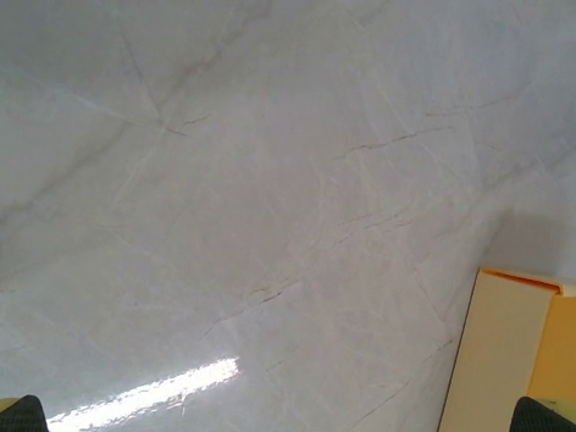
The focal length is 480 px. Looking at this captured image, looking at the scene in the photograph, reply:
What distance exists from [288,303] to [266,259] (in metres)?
0.021

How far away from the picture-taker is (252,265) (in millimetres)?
161

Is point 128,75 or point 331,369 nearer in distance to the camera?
point 128,75

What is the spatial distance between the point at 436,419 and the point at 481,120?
15.7 cm

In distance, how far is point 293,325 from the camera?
17.7 cm

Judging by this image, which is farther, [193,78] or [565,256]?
[565,256]

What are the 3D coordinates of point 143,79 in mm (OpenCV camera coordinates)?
(-39, -36, 129)

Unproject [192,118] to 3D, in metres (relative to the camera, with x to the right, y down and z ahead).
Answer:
(-0.028, -0.028, 0.140)

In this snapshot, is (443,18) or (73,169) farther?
(443,18)

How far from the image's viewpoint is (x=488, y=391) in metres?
0.237

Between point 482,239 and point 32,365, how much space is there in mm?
214

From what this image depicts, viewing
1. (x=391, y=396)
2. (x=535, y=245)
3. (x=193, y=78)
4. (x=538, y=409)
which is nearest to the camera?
(x=538, y=409)

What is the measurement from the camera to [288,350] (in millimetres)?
178

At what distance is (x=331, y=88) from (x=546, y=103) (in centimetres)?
16.0

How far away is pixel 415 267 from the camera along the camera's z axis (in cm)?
21.8

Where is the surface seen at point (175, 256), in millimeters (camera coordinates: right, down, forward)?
(-34, 12, 143)

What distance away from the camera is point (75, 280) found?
12.5 cm

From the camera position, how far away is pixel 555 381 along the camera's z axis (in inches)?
11.50

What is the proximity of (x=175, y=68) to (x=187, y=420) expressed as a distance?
0.110 meters

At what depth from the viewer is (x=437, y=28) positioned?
200mm

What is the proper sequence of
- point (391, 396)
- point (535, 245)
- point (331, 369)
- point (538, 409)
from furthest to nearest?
point (535, 245) > point (391, 396) > point (331, 369) > point (538, 409)

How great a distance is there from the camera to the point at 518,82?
0.246 metres

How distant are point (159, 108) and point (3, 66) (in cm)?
3.9
